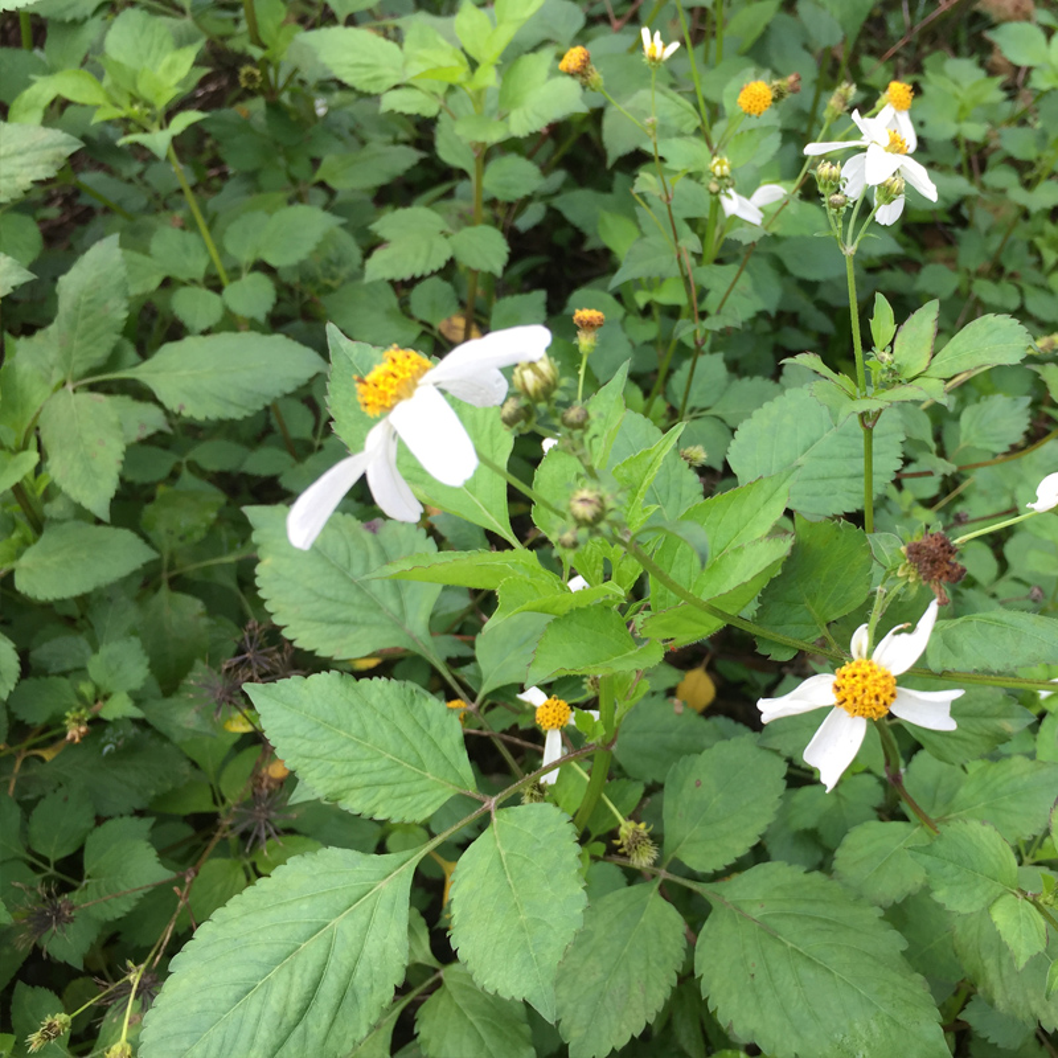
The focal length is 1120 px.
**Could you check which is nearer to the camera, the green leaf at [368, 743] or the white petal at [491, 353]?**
the white petal

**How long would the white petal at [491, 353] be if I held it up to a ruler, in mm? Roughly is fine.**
15 millimeters

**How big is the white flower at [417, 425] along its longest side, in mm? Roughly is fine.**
36 millimeters

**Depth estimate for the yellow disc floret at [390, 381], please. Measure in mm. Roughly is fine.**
130 millimeters

